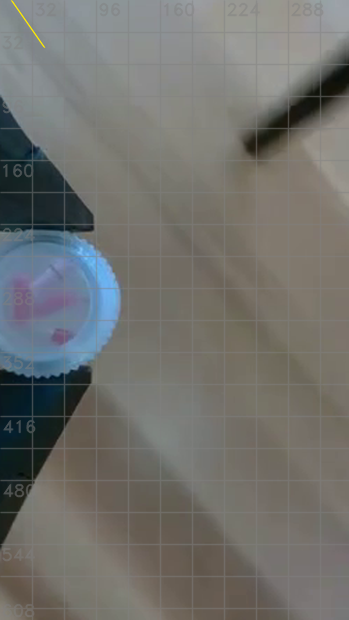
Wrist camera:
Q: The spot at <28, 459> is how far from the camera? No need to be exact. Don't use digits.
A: seven centimetres
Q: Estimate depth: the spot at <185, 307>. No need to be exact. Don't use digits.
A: nineteen centimetres
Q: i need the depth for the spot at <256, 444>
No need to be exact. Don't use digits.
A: twenty-one centimetres
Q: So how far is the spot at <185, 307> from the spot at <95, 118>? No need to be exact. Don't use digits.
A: nine centimetres
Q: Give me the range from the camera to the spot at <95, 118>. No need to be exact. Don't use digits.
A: eighteen centimetres
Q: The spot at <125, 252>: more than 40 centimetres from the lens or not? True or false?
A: false
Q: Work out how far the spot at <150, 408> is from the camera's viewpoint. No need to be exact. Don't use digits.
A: twenty centimetres
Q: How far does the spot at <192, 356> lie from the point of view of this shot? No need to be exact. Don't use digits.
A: twenty centimetres
